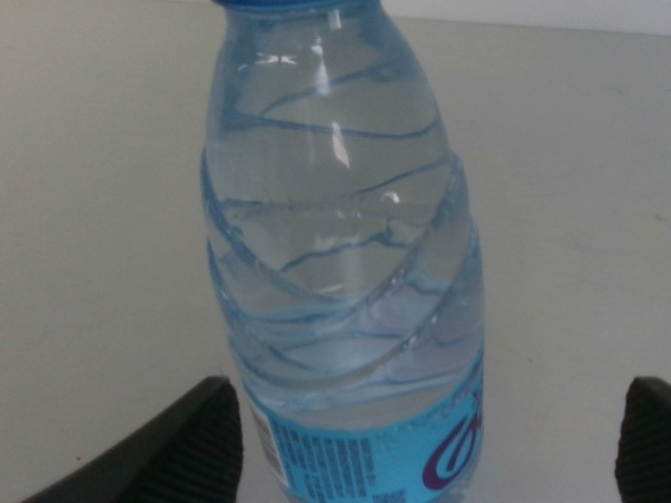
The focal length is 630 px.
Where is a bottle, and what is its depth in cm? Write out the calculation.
Pixel: (316, 257)
Opposite edges: (208, 255), (478, 245)
Size in pixels = sqrt((478 - 208)^2 + (255 - 245)^2) = 270 px
Physical size: about 12.5 cm
Distance from the camera = focal length * physical size / size in pixels = 630 * 12.5 / 270 = 29.2 cm
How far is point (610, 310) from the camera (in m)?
0.26
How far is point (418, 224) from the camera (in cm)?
30.7
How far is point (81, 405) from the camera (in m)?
0.23
